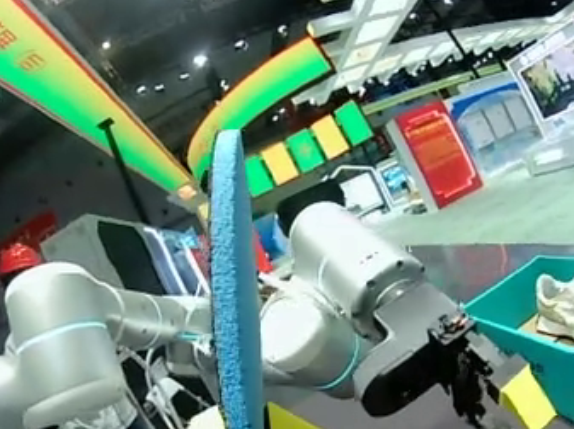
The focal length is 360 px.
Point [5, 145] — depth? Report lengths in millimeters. 5658 mm
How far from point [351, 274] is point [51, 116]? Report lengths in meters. 7.167 m
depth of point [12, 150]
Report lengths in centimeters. 590.2 cm
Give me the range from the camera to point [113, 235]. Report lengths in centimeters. 539.7 cm
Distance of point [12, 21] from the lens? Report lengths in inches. 143.4 in
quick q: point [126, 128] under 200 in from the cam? no
